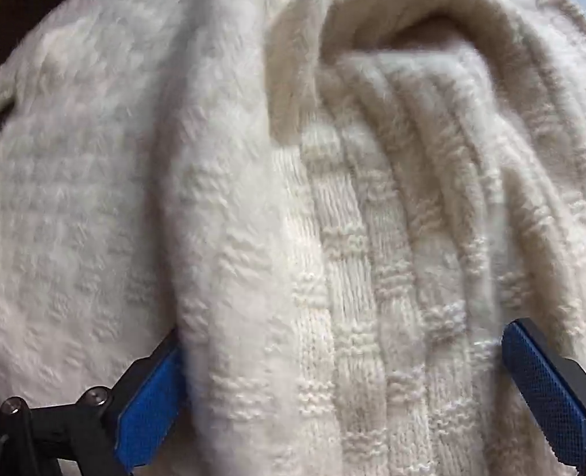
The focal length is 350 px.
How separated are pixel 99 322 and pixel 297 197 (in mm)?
113

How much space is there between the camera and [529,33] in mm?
121

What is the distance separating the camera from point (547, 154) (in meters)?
0.117

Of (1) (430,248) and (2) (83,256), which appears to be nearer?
(1) (430,248)

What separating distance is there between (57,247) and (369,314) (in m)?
0.168

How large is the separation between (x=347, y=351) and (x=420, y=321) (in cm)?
2.6

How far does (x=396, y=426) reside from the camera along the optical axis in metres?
0.103

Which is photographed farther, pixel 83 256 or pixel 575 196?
pixel 83 256

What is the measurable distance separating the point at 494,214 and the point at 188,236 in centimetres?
10.3

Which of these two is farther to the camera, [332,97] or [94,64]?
[94,64]

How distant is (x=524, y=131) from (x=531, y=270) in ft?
0.214

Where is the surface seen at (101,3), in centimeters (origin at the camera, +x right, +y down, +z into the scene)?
(-20.4, -22.2, 25.4)

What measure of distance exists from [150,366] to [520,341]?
4.35 inches

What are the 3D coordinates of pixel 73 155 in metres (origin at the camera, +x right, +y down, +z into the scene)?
(-0.137, -0.046, 0.181)

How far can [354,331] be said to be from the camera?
112 mm

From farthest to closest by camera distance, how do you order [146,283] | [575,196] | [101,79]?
[101,79] → [146,283] → [575,196]

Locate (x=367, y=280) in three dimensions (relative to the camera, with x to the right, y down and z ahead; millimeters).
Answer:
(25, 15, 117)

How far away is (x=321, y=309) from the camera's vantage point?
0.115 meters

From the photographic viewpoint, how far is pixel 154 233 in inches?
5.99

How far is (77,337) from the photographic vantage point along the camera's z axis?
147 mm

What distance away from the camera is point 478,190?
0.364 feet

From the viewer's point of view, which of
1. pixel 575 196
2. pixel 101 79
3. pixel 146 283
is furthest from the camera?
pixel 101 79

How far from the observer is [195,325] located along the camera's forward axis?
0.305 ft
